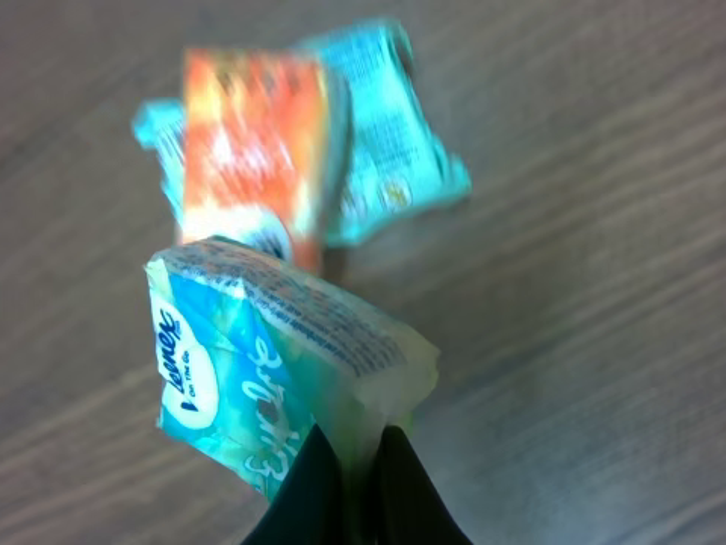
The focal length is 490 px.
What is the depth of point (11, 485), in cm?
23.0
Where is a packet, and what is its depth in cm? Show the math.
Position in the image: (266, 106)
Edges: (184, 157), (341, 163)
Size in pixels = √((341 - 184)² + (163 - 157)²) = 157 px
True size ≈ 5.3 cm
Distance = focal length × true size / size in pixels = 490 × 5.3 / 157 = 16.5 cm
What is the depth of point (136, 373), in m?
0.221
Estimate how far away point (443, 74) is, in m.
0.201
